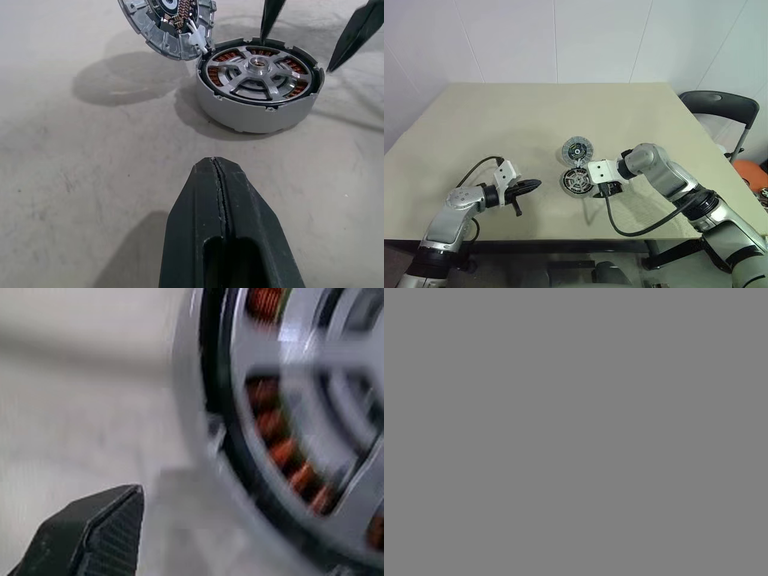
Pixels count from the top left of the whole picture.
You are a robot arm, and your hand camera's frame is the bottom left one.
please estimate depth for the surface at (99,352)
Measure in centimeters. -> 12.4 cm
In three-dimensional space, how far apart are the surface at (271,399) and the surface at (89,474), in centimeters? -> 4.1 cm
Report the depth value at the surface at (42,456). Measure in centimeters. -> 12.2 cm
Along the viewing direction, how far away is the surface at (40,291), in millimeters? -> 124 mm
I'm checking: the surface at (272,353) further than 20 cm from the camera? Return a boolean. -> false
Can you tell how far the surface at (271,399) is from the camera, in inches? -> 4.6 in
